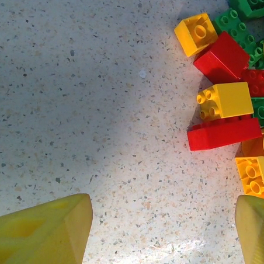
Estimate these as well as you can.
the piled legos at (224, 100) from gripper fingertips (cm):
14
